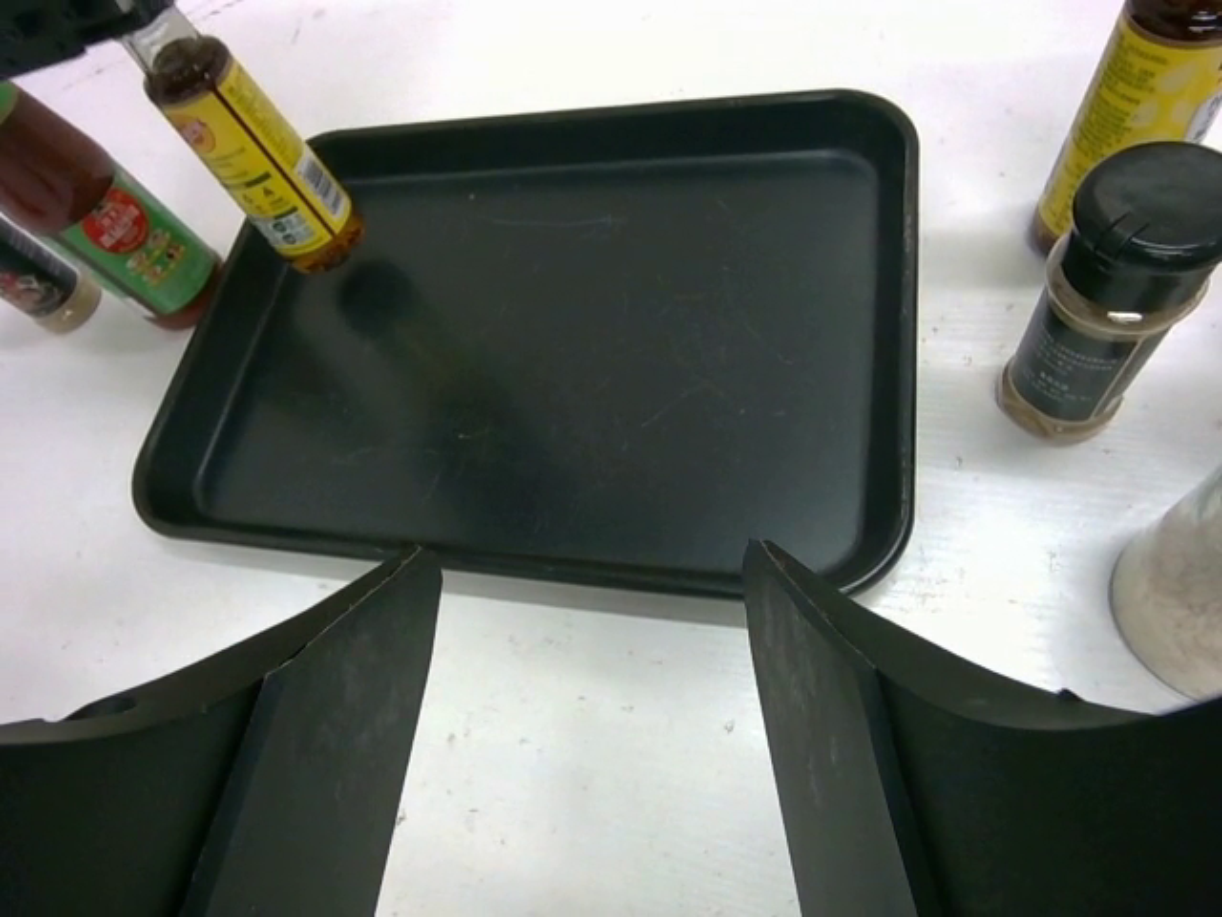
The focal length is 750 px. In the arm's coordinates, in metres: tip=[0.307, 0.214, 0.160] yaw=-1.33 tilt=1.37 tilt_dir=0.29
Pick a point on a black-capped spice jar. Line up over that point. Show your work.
Black-capped spice jar: at (1098, 287)
Going straight down, the gripper lands at: (702, 696)
Offset right in the picture ≈ 0.131 m
Offset up in the picture ≈ 0.086 m
Picture right, in the arm's axes = (cos(yaw), sin(yaw)) = (cos(-1.33), sin(-1.33)) = (0.238, -0.971)
Picture up, in the arm's axes = (-sin(yaw), cos(yaw)) = (0.971, 0.238)
Move = offset right · picture right + offset up · picture up = 0.131 · (0.238, -0.971) + 0.086 · (0.971, 0.238) = (0.115, -0.107) m
New position = tip + move = (0.307, 0.214) + (0.115, -0.107) = (0.422, 0.107) m
Length of the move = √(0.115² + (-0.107)²) = 0.157 m
Lined up before moving (within 0.02 m)? 0.157 ≥ 0.02, so no
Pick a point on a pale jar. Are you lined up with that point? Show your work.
Pale jar: at (1184, 595)
Going straight down, the gripper lands at: (702, 696)
Offset right in the picture ≈ 0.143 m
Offset up in the picture ≈ 0.010 m
Picture right, in the arm's axes = (cos(yaw), sin(yaw)) = (cos(-1.33), sin(-1.33)) = (0.238, -0.971)
Picture up, in the arm's axes = (-sin(yaw), cos(yaw)) = (0.971, 0.238)
Move = offset right · picture right + offset up · picture up = 0.143 · (0.238, -0.971) + 0.010 · (0.971, 0.238) = (0.044, -0.136) m
New position = tip + move = (0.307, 0.214) + (0.044, -0.136) = (0.351, 0.078) m
Length of the move = √(0.044² + (-0.136)²) = 0.143 m
Lined up (within 0.02 m)? 0.143 ≥ 0.02, so no
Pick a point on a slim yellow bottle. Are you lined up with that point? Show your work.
Slim yellow bottle: at (251, 155)
Going straight down, the gripper lands at: (702, 696)
Offset right in the picture ≈ -0.165 m
Offset up in the picture ≈ 0.217 m
Picture right, in the arm's axes = (cos(yaw), sin(yaw)) = (cos(-1.33), sin(-1.33)) = (0.238, -0.971)
Picture up, in the arm's axes = (-sin(yaw), cos(yaw)) = (0.971, 0.238)
Move = offset right · picture right + offset up · picture up = -0.165 · (0.238, -0.971) + 0.217 · (0.971, 0.238) = (0.171, 0.212) m
New position = tip + move = (0.307, 0.214) + (0.171, 0.212) = (0.478, 0.426) m
Length of the move = √(0.171² + 0.212²) = 0.272 m
Lined up (within 0.02 m)? 0.272 ≥ 0.02, so no
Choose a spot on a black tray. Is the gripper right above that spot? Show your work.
Black tray: at (896, 344)
Going straight down, the gripper lands at: (702, 696)
Offset right in the picture ≈ 0.086 m
Offset up in the picture ≈ 0.121 m
Picture right, in the arm's axes = (cos(yaw), sin(yaw)) = (cos(-1.33), sin(-1.33)) = (0.238, -0.971)
Picture up, in the arm's axes = (-sin(yaw), cos(yaw)) = (0.971, 0.238)
Move = offset right · picture right + offset up · picture up = 0.086 · (0.238, -0.971) + 0.121 · (0.971, 0.238) = (0.138, -0.055) m
New position = tip + move = (0.307, 0.214) + (0.138, -0.055) = (0.445, 0.159) m
Length of the move = √(0.138² + (-0.055)²) = 0.149 m
Lined up (within 0.02 m)? 0.149 ≥ 0.02, so no
